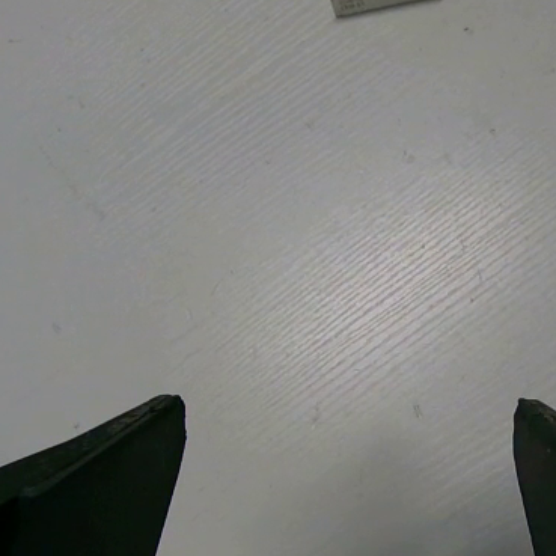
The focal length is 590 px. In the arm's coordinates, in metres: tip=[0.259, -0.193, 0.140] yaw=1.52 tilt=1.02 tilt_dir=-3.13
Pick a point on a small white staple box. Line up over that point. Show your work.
Small white staple box: at (363, 0)
Spot straight below the gripper: (387, 416)
Gap right in the picture: about -0.010 m
Gap up in the picture: about 0.204 m
Picture right, in the arm's axes = (cos(yaw), sin(yaw)) = (cos(1.52), sin(1.52)) = (0.051, 0.999)
Picture up, in the arm's axes = (-sin(yaw), cos(yaw)) = (-0.999, 0.051)
Move = gap right * picture right + gap up * picture up = -0.010 * (0.051, 0.999) + 0.204 * (-0.999, 0.051) = (-0.204, 0.000) m
New position = tip + move = (0.259, -0.193) + (-0.204, 0.000) = (0.055, -0.193) m
Distance to move = sqrt((-0.204)^2 + 0.000^2) = 0.204 m
Lined up to begin with (within 0.02 m)? 0.204 >= 0.02, so no
